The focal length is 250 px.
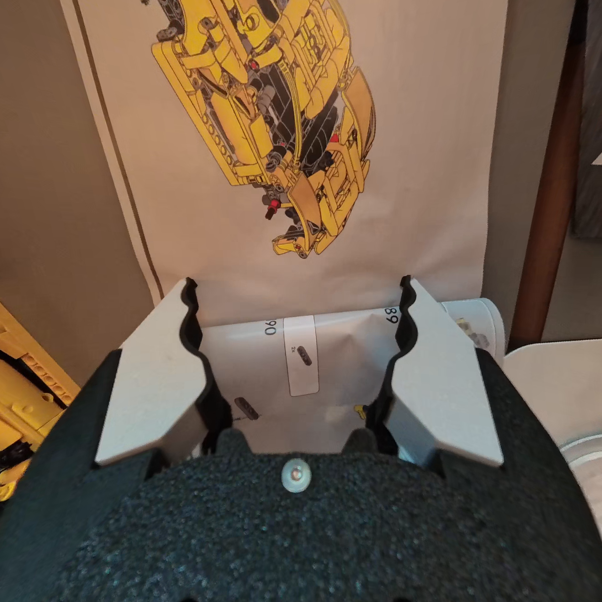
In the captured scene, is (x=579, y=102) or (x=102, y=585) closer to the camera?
(x=102, y=585)

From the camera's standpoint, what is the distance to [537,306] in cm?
15.5

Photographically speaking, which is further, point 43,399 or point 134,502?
point 43,399

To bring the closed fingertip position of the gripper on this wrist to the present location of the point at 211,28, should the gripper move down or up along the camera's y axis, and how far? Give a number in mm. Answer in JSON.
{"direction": "up", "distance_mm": 106}

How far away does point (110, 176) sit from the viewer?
0.436 ft

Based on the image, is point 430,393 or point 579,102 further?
point 579,102

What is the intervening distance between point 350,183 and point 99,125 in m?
0.125

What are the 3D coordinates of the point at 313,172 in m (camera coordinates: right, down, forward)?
(0.006, -0.065, 0.127)

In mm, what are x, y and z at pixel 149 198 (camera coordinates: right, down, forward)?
(-76, -51, 126)

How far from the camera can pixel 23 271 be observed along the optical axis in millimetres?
146

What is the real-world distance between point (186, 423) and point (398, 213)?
0.414ft

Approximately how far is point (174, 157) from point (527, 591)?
17.1 centimetres

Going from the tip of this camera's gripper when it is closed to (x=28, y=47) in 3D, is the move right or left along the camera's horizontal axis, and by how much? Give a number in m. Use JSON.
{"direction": "left", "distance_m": 0.126}

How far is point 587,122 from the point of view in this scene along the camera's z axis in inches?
4.72

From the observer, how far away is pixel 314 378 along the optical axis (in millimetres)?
138

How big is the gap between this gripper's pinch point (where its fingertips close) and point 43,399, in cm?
17.2

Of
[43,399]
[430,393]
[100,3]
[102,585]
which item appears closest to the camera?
[102,585]

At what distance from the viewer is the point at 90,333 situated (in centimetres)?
15.7

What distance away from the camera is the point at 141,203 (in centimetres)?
12.7

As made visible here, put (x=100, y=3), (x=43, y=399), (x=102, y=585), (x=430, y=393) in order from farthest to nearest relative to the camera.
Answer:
(x=43, y=399)
(x=100, y=3)
(x=430, y=393)
(x=102, y=585)

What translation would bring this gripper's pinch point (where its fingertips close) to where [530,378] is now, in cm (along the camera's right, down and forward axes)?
(15.0, 6.6, 1.3)

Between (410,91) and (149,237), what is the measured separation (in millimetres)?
147

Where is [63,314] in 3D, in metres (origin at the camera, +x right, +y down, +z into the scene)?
(-0.145, 0.008, 0.154)

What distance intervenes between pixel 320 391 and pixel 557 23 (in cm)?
20.8

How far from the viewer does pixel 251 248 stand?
0.132 metres

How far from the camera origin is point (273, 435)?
15.0 centimetres

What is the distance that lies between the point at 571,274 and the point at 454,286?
7.8 cm
